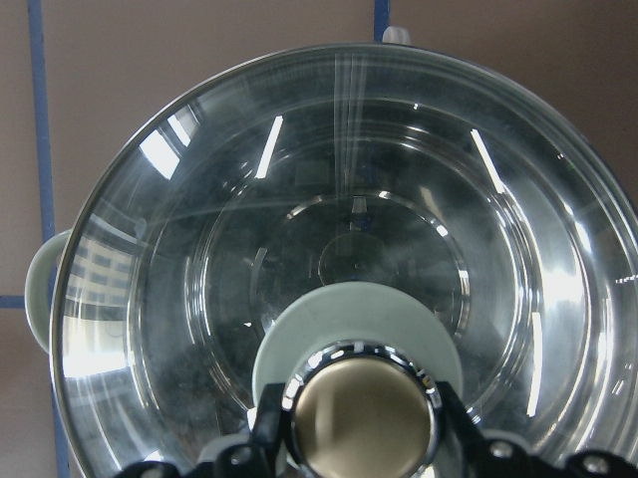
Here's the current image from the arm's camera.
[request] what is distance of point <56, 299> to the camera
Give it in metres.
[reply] Around 0.182 metres.
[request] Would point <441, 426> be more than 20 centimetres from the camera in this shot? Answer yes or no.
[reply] No.
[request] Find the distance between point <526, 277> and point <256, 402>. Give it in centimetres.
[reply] Around 14.8 centimetres.
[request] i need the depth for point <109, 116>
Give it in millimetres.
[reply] Around 323 millimetres.
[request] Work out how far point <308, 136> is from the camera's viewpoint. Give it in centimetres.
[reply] Around 22.7 centimetres.
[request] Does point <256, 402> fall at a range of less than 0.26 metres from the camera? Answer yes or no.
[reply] Yes.
